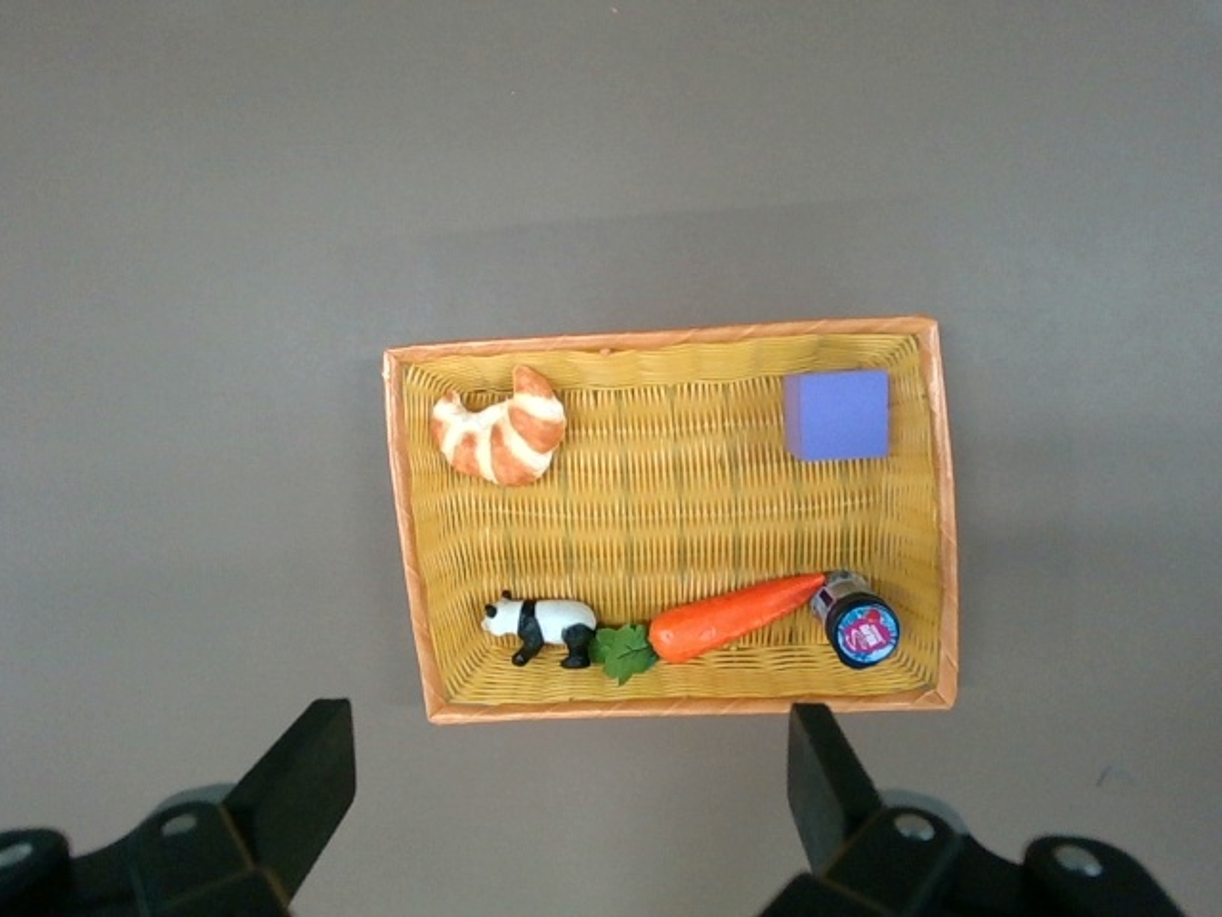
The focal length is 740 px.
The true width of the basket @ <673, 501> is 0.28 m.
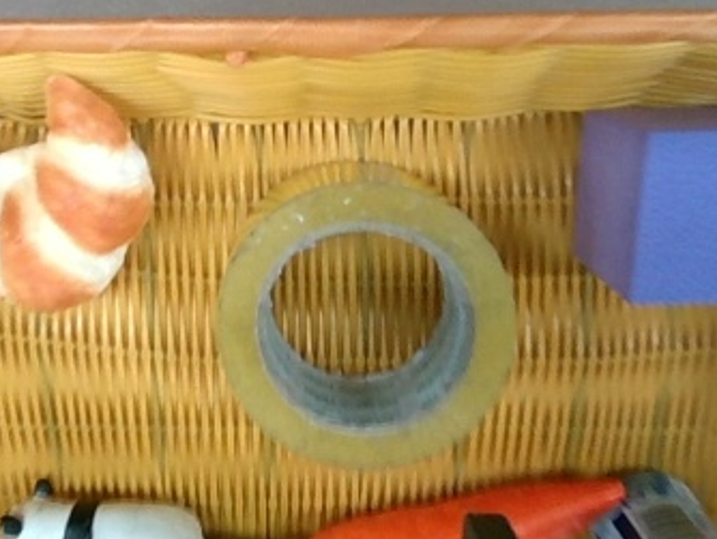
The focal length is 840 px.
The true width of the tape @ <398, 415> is 0.11 m.
